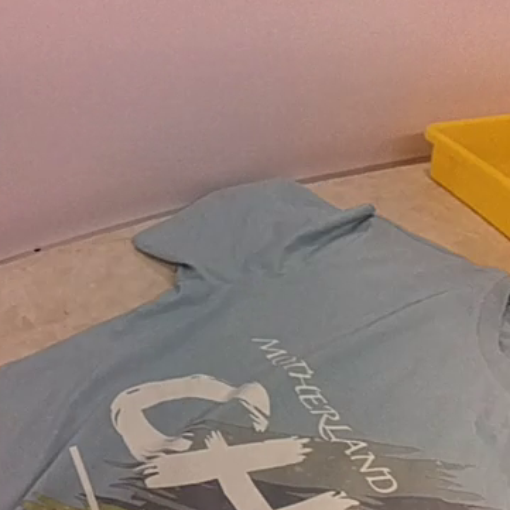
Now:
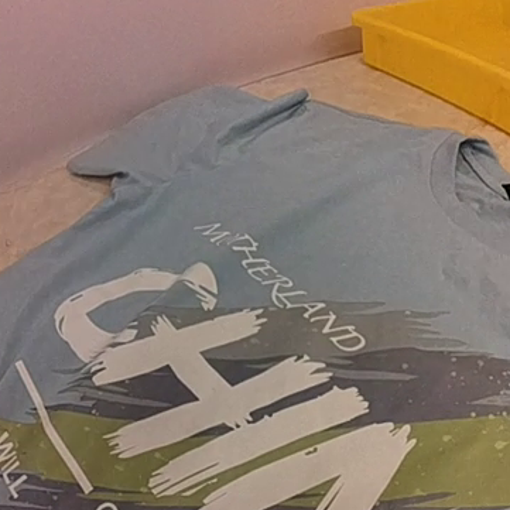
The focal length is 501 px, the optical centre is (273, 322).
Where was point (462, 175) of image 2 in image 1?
[507, 324]
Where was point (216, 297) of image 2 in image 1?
[268, 419]
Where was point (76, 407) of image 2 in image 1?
[126, 504]
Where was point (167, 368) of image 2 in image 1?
[215, 482]
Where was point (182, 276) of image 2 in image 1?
[239, 393]
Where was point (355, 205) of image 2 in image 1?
[405, 343]
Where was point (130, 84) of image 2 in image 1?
[204, 163]
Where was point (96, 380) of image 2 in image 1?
[148, 483]
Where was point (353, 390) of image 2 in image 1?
out of view
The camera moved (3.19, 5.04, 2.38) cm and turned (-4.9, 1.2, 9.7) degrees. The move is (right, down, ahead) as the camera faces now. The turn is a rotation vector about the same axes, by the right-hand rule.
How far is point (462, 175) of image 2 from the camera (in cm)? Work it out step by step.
Match in image 1: (507, 324)
Lens distortion: too large to triangulate
Depth ≈ 34.8 cm
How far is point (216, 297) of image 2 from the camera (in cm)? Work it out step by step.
Match in image 1: (268, 419)
Lens distortion: small
With the camera's turn undone = (268, 419) rotated by (4.9, -1.2, -9.7) degrees = (270, 376)
Parallax in y = 376 - 297 = 79 px
Pixels from centre = 376 - 322 = 54 px
Depth = (focal length × move down - pixels from centre × move ahead) / parallax = (501 × 5.04 - 54 × 2.38) / 79 = (2525.04 - 128.52) / 79 = 2396.52 / 79 = 30.3 cm
